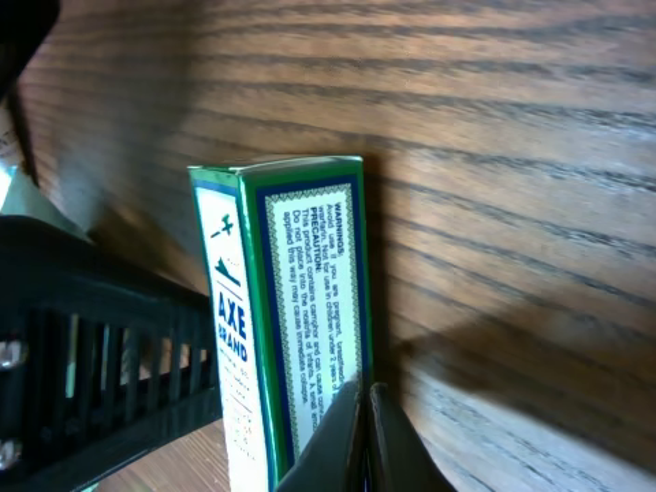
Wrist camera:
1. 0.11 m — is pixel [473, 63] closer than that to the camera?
Yep.
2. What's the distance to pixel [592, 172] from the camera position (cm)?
Approximately 6.8 cm.
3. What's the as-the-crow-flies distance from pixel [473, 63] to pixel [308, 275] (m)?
Approximately 0.049 m.
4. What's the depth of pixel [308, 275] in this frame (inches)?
Approximately 3.4 in.
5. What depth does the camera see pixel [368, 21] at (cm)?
Approximately 8.8 cm.
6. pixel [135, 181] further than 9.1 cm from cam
Yep.
